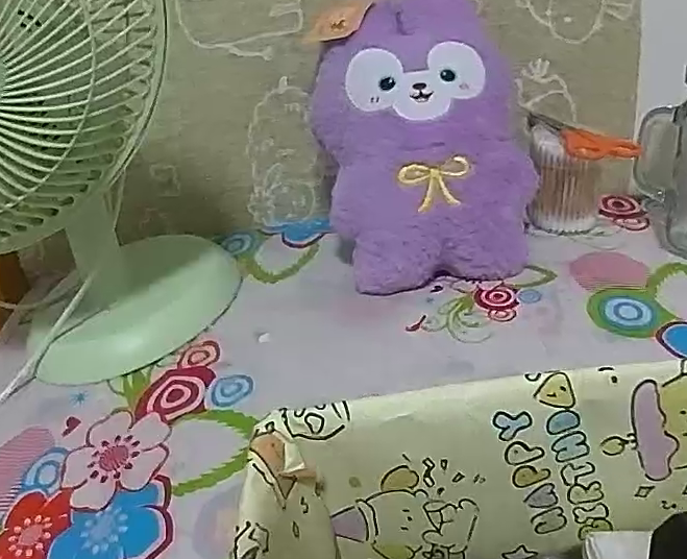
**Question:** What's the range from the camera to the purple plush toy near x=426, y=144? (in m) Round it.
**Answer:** Approximately 0.40 metres

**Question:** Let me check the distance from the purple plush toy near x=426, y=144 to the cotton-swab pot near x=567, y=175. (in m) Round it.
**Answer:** Approximately 0.12 metres

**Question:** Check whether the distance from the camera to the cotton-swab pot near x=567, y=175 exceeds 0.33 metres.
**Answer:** Yes

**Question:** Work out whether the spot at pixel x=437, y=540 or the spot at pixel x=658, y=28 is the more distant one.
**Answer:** The spot at pixel x=658, y=28

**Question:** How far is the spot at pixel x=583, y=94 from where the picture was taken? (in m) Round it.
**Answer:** Approximately 0.50 metres

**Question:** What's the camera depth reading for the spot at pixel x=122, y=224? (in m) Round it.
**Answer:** Approximately 0.56 metres

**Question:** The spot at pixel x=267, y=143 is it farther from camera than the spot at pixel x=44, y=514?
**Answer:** Yes

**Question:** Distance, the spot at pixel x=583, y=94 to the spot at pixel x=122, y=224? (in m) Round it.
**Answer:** Approximately 0.41 metres

